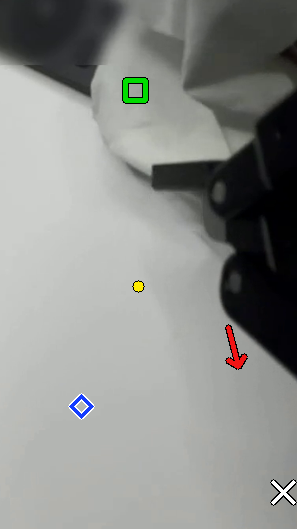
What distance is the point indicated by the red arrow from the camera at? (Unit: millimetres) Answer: ~188 mm.
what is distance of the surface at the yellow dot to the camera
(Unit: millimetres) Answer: ~205 mm.
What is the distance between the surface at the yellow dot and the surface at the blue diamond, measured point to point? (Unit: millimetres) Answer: ~46 mm.
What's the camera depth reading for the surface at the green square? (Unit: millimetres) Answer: ~193 mm.
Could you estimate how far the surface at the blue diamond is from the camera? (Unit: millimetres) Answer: ~207 mm.
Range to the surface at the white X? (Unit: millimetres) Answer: ~179 mm.
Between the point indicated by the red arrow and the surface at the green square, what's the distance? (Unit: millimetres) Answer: ~96 mm.
